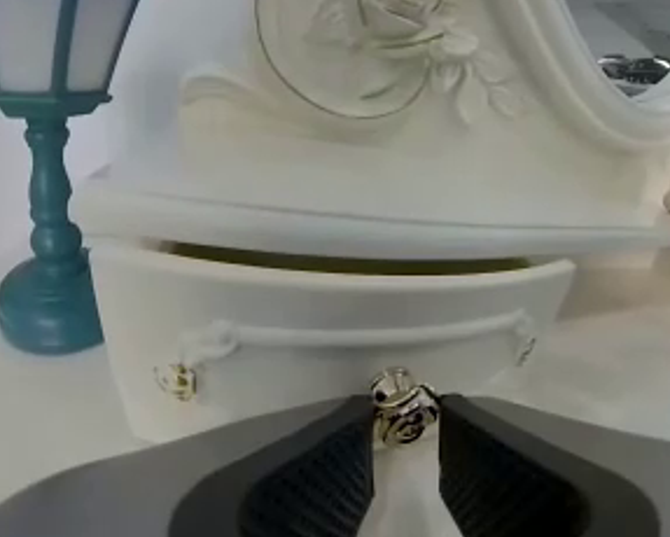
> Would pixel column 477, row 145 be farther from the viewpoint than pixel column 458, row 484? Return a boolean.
True
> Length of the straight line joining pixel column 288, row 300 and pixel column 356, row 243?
~2.7 centimetres.
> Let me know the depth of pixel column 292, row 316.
~10.9 centimetres.
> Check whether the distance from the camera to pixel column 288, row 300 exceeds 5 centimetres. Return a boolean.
True
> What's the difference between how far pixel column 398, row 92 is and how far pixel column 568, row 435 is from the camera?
~13.5 centimetres.
